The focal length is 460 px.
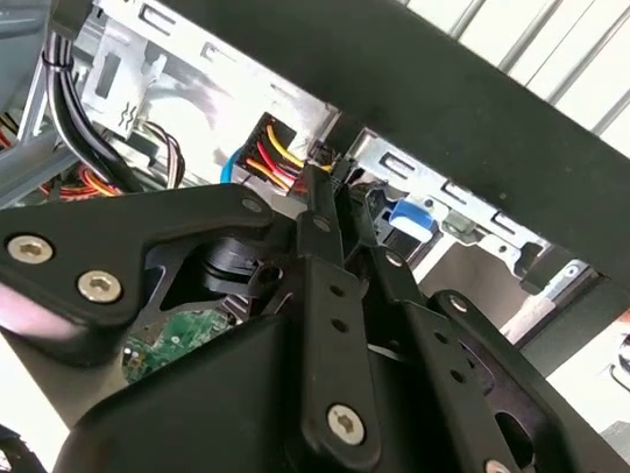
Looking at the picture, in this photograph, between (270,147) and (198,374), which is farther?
(270,147)

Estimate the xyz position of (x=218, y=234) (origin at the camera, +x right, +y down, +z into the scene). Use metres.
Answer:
(-0.021, 0.000, 0.101)

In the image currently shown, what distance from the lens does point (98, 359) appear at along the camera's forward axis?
0.221 feet

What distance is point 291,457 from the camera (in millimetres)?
62

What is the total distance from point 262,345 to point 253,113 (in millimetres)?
269

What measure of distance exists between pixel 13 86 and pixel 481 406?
1.033 feet

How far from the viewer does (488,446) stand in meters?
0.072

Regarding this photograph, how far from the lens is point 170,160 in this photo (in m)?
0.283

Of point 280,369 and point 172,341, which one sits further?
point 172,341

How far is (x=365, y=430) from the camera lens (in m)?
0.065

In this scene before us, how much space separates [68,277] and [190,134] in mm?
285

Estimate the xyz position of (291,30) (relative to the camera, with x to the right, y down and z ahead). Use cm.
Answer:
(-0.7, -6.2, 13.8)

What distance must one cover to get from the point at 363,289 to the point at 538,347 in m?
0.104

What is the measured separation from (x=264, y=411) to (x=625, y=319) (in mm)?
398

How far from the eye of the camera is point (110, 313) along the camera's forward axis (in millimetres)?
65

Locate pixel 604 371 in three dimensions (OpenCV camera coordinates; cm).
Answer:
(25.5, 11.8, 41.6)

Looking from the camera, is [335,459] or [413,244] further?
[413,244]

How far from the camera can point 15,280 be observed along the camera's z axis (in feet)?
0.204

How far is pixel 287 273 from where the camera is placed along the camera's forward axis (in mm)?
105

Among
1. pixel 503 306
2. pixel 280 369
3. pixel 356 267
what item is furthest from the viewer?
pixel 503 306

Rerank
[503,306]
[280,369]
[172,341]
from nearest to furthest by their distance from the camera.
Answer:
[280,369], [503,306], [172,341]

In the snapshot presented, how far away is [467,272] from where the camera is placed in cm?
27.8

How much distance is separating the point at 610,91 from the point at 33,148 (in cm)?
35.8
